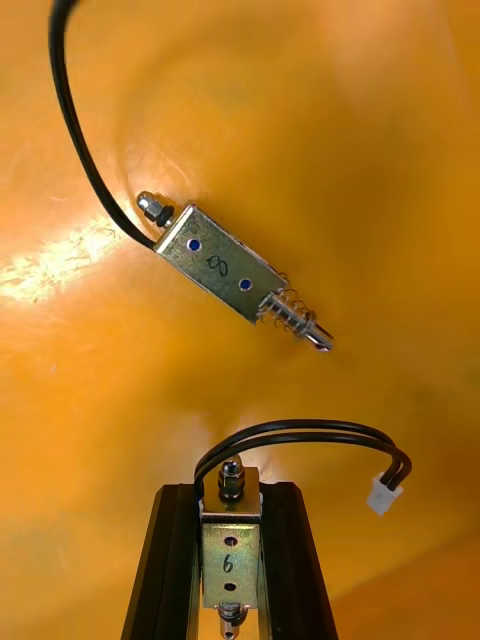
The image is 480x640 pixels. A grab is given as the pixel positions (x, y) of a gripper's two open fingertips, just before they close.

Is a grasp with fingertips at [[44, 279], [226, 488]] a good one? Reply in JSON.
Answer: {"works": false, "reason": "misses"}

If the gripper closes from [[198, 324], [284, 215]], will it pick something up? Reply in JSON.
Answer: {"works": true}

